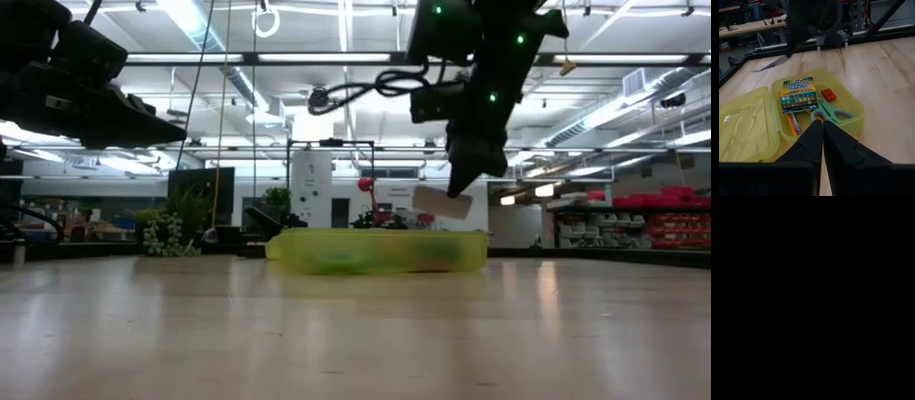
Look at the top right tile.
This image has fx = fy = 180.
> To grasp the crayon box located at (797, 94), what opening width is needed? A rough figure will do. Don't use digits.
Seventy-three millimetres
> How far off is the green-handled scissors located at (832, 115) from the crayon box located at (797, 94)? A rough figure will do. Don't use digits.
Eighty-two millimetres
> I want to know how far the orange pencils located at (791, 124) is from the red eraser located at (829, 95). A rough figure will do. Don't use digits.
One hundred nineteen millimetres
